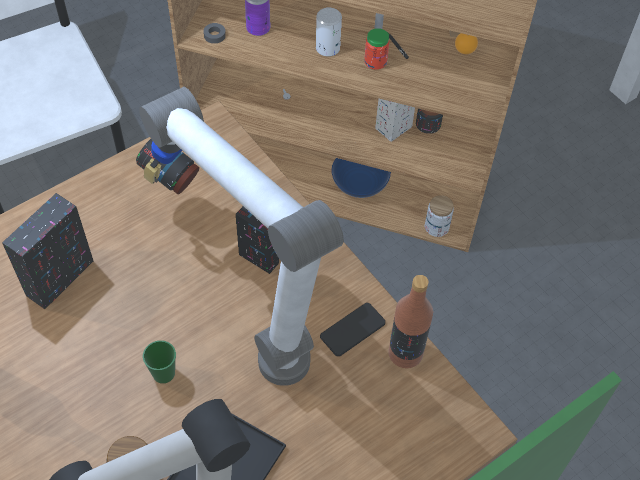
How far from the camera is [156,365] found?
211.7 cm

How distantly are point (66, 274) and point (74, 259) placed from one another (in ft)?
0.13

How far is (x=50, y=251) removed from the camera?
6.856 ft

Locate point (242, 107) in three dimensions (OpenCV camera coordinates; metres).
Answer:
(-0.231, -0.394, 2.949)

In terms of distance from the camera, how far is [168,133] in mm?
1847

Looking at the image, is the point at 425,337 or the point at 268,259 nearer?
the point at 425,337

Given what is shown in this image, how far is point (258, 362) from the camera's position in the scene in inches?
82.91

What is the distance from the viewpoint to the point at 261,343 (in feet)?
6.66

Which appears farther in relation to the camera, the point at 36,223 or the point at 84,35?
the point at 84,35

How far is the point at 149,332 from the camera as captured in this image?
2.17 meters

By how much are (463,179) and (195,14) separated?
882 mm

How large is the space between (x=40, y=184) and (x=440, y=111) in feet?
4.41

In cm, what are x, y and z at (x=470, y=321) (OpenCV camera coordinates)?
(44.3, 24.0, 291.6)

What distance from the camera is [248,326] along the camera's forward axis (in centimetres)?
218.3

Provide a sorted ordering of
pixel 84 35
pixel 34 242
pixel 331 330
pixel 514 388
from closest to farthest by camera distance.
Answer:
pixel 34 242 < pixel 331 330 < pixel 514 388 < pixel 84 35

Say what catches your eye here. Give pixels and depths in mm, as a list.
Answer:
- box (49,250): 2085 mm
- bottle (411,325): 1978 mm

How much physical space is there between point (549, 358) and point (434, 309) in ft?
1.18

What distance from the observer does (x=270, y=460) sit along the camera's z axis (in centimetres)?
201.2
